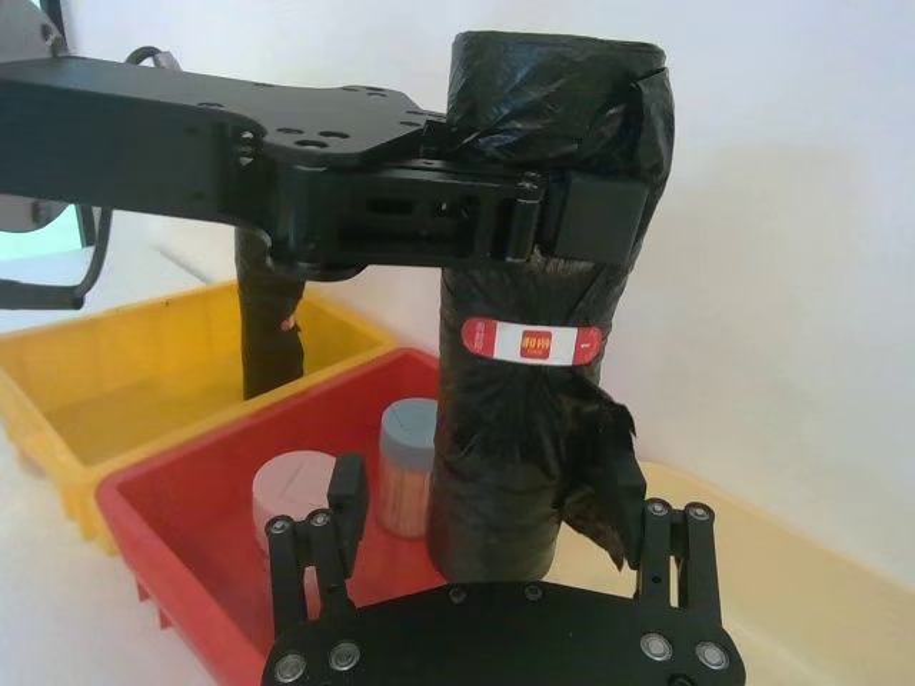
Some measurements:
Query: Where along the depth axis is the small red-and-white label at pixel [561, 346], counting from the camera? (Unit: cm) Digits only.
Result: 14.9
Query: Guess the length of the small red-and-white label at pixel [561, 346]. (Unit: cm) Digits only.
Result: 3.9
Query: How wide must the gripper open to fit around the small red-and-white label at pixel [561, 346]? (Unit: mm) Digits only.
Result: 10
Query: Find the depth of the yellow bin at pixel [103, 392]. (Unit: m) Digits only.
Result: 0.456
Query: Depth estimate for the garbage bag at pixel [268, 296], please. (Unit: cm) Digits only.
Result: 41.7
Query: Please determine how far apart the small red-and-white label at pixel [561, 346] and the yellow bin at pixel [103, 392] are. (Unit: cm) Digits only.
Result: 44.2
